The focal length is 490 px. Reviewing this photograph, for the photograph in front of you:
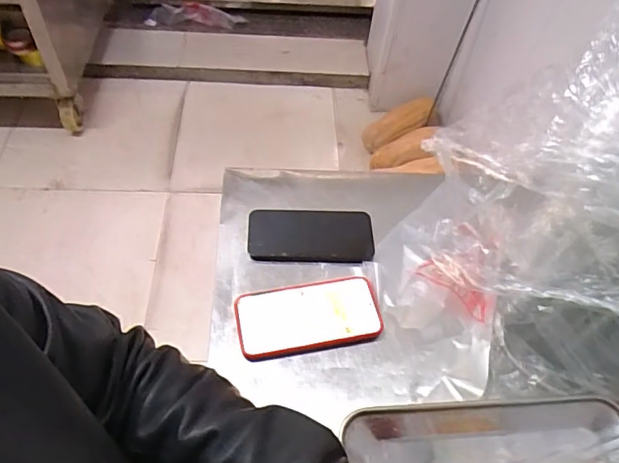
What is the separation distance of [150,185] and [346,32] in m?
1.097

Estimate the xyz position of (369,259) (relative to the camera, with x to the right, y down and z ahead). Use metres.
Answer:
(0.074, 0.035, 0.613)

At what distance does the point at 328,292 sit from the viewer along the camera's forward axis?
1.884 ft

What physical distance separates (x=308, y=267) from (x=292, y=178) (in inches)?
6.27

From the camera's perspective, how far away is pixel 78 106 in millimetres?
1710

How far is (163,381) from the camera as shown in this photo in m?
0.316

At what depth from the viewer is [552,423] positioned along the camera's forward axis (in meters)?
0.398

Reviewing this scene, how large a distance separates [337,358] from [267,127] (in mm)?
1330

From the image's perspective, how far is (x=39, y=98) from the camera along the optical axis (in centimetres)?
160.9

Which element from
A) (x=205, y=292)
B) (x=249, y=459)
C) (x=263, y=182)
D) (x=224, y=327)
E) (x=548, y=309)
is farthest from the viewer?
(x=205, y=292)

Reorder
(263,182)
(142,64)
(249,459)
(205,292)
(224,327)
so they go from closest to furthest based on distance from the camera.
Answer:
1. (249,459)
2. (224,327)
3. (263,182)
4. (205,292)
5. (142,64)

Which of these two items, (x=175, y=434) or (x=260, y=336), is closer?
(x=175, y=434)

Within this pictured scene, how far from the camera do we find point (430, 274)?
604 millimetres

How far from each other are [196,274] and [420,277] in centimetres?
104.1

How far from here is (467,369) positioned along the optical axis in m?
0.536

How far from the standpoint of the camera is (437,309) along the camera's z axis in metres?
0.574

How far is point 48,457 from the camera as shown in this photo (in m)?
0.211

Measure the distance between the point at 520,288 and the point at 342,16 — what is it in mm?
1978

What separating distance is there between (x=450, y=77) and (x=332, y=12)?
2.253ft

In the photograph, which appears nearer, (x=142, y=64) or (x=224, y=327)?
(x=224, y=327)

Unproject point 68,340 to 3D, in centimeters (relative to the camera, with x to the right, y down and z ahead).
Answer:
(-13.8, 6.2, 28.3)

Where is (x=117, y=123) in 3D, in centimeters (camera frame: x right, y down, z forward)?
(-70.7, -39.8, 181.0)

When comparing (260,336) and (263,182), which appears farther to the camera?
(263,182)
